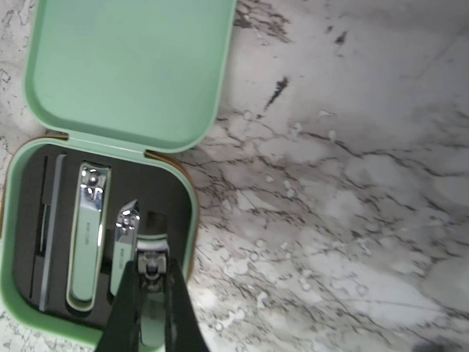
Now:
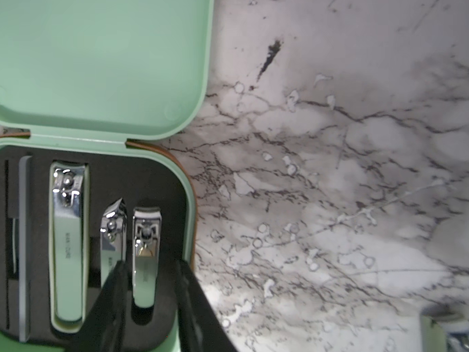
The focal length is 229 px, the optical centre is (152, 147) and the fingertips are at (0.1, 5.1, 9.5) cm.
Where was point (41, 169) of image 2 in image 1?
[72, 166]
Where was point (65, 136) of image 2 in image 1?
[96, 141]
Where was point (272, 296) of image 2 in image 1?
[264, 308]
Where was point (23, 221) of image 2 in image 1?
[54, 208]
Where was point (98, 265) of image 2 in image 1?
[111, 254]
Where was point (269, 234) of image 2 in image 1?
[266, 249]
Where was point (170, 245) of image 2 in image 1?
[174, 247]
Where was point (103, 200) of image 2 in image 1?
[121, 199]
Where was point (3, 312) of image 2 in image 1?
[28, 283]
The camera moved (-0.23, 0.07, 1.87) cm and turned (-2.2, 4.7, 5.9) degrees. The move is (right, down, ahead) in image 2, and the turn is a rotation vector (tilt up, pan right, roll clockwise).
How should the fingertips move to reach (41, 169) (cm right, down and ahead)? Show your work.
Match in image 1: (72, 166)
Lens distortion: small
Corrected for the turn = (72, 166) rotated by (2.2, -4.7, -5.9) degrees = (53, 167)
Parallax in x = 53 - 41 = 12 px
Pixels from centre = 53 - 152 = -99 px
Depth = (focal length * move right - pixels from centre * move ahead) / parallax = (229 * (-0.23) - (-99) * 1.87) / 12 = (-52.67 - (-185.13)) / 12 = 132.46 / 12 = 11.0 cm
Right of the camera = (x - centre x) * depth / focal length = (41 - 152) * 11.0 / 229 = -5.3 cm
Down from the camera = (y - centre y) * depth / focal length = (169 - 147) * 11.0 / 229 = 1.1 cm
Offset = (right, down, depth) - fingertips = (-5.3, 1.1, 11.0) - (0.1, 5.1, 9.5) = (-5.4, -4.0, 1.5) cm
If I closed now, would that point be between the fingertips? no
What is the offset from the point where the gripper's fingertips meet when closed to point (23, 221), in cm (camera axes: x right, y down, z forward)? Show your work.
Match in image 1: (54, 208)
Lens distortion: small, but non-square pixels can throw off triangulation
Estimated depth ≈ 10.8 cm
Right of the camera ≈ -6.1 cm
Down from the camera ≈ 3.3 cm
Offset = (right, down, depth) - fingertips = (-6.1, 3.3, 10.8) - (0.1, 5.1, 9.5) = (-6.2, -1.8, 1.3) cm
If I closed now, would that point be between the fingertips? no
